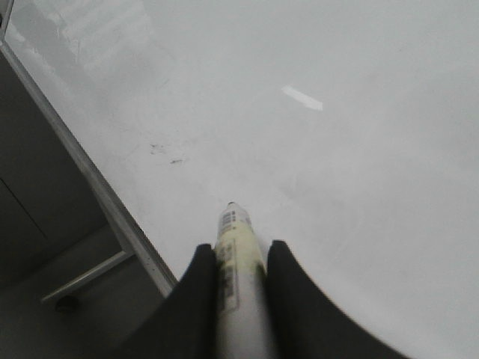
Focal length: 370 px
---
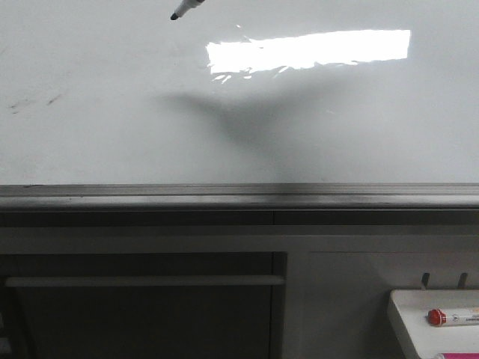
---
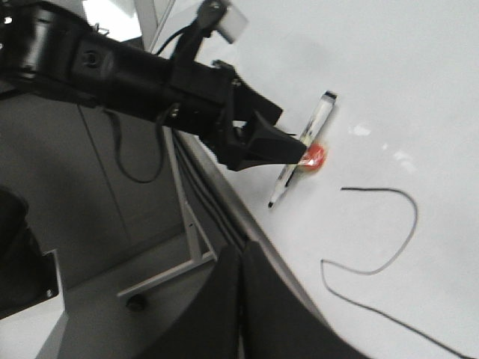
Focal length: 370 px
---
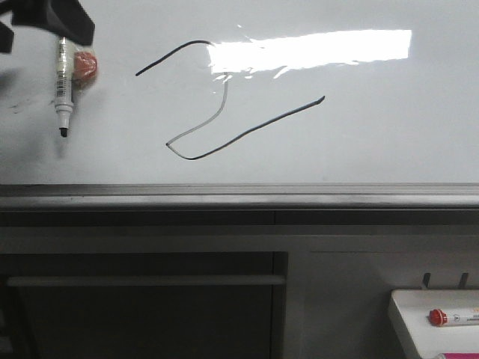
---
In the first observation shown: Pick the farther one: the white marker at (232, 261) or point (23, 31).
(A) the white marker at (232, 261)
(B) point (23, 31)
B
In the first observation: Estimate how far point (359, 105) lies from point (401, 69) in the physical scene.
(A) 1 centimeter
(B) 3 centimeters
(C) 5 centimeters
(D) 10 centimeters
B
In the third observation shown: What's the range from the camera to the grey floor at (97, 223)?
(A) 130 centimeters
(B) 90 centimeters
A
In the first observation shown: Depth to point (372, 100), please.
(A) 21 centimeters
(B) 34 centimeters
A
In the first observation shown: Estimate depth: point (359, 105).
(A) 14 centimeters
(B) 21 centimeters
B
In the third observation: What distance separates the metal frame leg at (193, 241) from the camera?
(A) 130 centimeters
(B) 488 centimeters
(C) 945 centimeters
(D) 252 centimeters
A
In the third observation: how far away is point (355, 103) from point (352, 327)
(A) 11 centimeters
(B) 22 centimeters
B
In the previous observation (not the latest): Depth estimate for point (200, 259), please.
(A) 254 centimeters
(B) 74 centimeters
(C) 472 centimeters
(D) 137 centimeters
D
